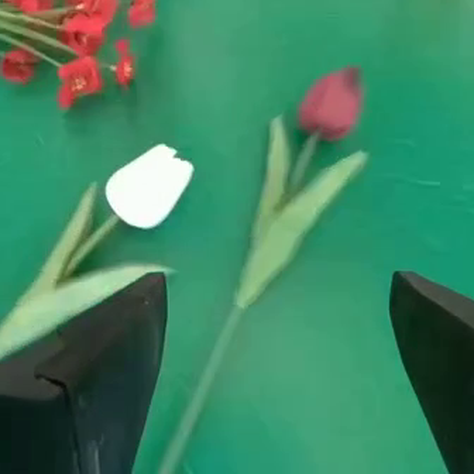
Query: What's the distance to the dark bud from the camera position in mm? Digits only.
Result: 271
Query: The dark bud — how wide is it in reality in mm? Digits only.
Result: 35
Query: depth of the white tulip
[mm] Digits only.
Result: 249
